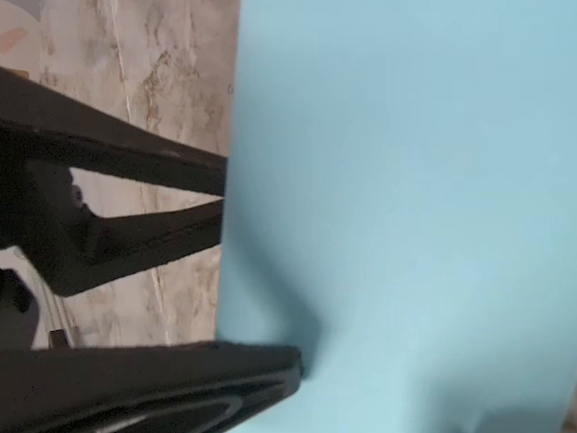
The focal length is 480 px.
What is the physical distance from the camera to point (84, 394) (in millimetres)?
95

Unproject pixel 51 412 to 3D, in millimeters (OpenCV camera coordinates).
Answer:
(-37, 30, 93)

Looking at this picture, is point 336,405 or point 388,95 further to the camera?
point 336,405

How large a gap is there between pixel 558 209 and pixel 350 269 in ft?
0.16

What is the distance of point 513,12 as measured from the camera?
0.218 ft

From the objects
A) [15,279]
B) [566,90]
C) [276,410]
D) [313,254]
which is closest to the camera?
[566,90]

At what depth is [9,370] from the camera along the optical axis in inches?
3.76

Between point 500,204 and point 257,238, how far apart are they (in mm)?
72

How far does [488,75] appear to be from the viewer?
72 mm

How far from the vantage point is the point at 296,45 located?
106 millimetres

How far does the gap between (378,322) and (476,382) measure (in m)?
0.03

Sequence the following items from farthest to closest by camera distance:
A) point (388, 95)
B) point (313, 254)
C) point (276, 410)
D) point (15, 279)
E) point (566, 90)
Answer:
point (15, 279)
point (276, 410)
point (313, 254)
point (388, 95)
point (566, 90)

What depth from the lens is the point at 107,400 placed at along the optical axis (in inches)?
3.77

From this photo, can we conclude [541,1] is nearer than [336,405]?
Yes

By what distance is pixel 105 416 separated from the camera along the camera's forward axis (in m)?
0.10

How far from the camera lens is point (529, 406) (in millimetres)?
76

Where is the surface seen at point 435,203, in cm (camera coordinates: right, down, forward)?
(2.7, -0.2, 8.5)

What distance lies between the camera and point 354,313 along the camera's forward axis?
4.26 inches

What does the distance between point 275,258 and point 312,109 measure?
4.0cm

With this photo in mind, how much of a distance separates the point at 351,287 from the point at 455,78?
0.05 metres

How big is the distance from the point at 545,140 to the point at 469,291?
3.0 cm

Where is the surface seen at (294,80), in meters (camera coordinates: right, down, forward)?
(0.002, -0.028, 0.109)

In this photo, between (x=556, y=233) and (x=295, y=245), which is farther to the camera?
(x=295, y=245)
